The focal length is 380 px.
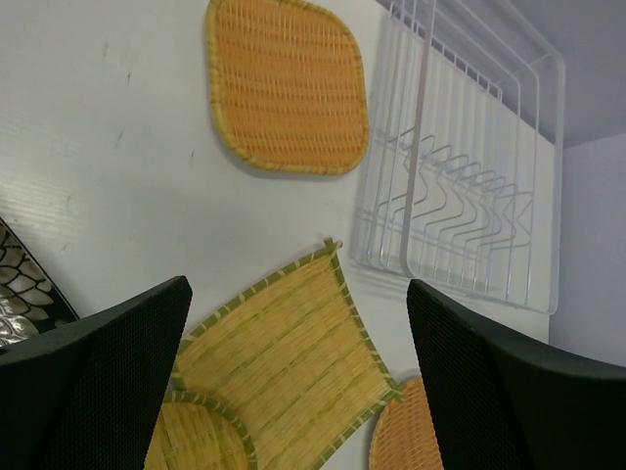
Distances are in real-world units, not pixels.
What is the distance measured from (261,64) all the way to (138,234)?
220 millimetres

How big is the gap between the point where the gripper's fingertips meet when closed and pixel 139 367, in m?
0.06

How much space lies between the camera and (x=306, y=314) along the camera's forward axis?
1.383ft

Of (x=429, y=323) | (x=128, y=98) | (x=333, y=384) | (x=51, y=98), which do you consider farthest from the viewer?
(x=333, y=384)

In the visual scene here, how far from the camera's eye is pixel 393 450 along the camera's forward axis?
466 millimetres

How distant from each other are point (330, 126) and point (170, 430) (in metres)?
0.35

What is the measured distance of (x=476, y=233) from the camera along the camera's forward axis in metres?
0.61

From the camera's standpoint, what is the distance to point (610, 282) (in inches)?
27.88

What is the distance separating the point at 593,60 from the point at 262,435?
2.294 ft

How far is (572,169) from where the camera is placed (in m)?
0.80

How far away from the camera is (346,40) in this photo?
465 millimetres

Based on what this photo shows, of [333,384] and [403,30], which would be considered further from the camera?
[403,30]

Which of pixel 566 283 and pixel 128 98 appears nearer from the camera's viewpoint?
pixel 128 98

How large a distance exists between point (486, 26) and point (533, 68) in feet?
0.43

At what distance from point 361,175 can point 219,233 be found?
201 mm

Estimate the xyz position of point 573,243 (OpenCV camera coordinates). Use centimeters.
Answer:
(53.4, 1.2, 77.2)

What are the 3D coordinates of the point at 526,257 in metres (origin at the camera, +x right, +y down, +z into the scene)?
(0.395, 0.036, 0.697)

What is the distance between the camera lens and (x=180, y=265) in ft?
1.16

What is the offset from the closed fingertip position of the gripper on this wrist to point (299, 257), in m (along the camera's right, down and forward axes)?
(-0.007, 0.004, 0.278)

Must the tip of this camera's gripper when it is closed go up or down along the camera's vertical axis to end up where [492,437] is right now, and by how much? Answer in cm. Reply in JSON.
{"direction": "down", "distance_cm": 2.4}

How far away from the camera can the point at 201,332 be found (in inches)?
13.97

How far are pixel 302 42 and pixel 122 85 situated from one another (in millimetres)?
206

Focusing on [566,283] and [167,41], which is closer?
[167,41]

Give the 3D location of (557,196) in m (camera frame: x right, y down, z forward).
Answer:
(0.500, -0.084, 0.772)

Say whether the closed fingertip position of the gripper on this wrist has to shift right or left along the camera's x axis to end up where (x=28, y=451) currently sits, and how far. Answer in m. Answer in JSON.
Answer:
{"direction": "left", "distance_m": 0.046}

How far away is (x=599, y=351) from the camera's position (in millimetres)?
700

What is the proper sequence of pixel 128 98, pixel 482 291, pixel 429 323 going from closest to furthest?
1. pixel 429 323
2. pixel 128 98
3. pixel 482 291
